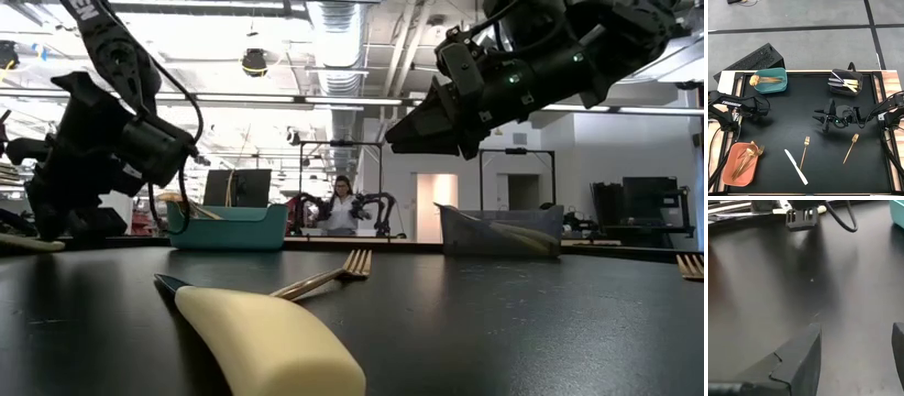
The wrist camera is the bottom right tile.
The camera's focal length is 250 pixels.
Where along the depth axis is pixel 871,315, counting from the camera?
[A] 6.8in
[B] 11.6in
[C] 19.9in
[B]
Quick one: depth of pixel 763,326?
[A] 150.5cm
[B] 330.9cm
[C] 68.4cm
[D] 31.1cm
[D]
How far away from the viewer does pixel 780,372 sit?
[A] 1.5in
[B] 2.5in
[B]
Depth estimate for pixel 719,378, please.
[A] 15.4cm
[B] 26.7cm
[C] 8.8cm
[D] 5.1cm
[B]
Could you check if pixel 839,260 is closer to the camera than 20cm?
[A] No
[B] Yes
[A]
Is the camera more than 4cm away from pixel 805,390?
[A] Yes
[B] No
[A]
